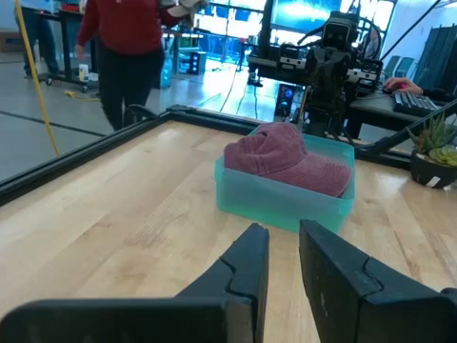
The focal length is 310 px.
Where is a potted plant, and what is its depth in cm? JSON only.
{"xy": [439, 161], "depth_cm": 61.5}
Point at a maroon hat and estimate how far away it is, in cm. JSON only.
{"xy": [268, 155], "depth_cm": 44.2}
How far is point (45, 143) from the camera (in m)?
2.49
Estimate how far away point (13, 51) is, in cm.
493.0
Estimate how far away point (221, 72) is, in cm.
490.6
